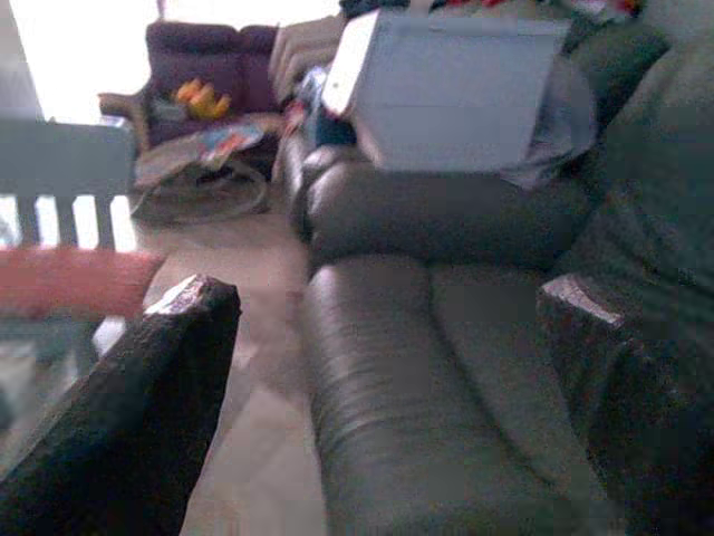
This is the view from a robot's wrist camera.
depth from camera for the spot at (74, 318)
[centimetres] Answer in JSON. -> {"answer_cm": 91.8}
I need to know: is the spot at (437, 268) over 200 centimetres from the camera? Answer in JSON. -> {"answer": false}
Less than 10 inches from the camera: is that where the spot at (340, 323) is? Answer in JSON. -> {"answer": false}
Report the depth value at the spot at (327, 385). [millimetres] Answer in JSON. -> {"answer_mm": 605}
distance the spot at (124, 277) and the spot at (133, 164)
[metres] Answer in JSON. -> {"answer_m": 0.285}
